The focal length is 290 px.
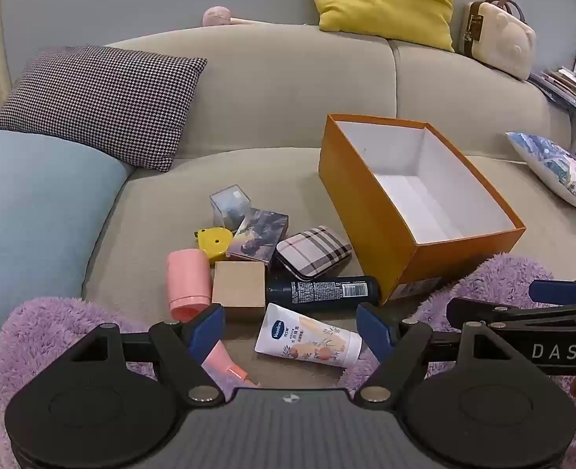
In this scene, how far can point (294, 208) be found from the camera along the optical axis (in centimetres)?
45.2

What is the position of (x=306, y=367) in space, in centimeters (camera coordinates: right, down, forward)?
(2.0, 14.2, 28.8)

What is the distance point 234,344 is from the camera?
30.1cm

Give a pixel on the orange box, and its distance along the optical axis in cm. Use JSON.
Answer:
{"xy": [390, 227], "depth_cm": 29.9}

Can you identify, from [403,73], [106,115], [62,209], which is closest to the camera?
[62,209]

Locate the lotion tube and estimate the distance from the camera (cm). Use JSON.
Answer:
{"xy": [309, 336], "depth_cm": 29.3}

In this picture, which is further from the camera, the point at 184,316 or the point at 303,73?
the point at 303,73

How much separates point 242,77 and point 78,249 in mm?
467

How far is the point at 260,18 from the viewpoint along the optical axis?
0.619m

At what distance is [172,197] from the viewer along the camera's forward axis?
473mm

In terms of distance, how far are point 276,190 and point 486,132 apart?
66.3cm

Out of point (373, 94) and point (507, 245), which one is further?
point (373, 94)

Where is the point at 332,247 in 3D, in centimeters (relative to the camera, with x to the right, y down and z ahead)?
(5.6, 1.6, 36.6)

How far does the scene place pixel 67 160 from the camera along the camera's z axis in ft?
1.286

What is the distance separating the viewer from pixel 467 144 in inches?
26.87

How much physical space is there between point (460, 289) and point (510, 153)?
0.743m

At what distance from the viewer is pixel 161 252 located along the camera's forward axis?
1.259 ft

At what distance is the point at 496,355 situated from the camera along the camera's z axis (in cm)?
6.8

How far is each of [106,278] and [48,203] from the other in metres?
0.148
